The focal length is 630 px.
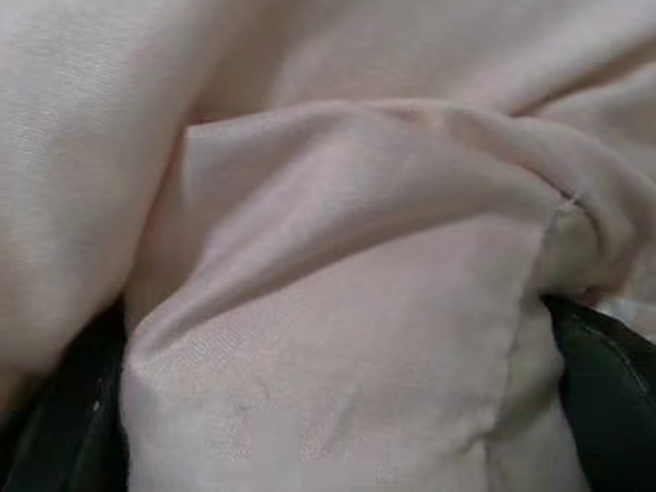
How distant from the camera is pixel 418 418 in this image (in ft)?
0.238

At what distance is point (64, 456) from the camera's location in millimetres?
70

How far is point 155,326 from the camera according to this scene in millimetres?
79

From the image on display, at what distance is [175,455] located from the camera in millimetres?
74

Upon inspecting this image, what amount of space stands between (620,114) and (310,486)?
0.069 metres

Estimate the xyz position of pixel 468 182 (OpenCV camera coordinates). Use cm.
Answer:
(1.8, -0.8, 8.2)

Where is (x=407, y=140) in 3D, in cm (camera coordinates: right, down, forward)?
(1.0, -1.3, 7.8)

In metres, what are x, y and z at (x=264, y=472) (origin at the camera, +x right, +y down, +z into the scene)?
(-0.007, 0.025, 0.071)

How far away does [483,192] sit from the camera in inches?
3.27

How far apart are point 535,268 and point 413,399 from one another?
0.088 feet

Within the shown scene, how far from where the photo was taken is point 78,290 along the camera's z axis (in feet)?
0.253

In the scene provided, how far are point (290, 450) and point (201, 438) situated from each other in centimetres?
1.1

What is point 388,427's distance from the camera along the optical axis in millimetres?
72

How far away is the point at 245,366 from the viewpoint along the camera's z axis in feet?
0.248

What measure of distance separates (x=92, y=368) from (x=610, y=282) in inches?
3.05

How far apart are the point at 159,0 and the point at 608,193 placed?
0.213 feet

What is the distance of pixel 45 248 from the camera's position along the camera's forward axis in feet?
0.241

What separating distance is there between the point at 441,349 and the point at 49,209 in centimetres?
4.9
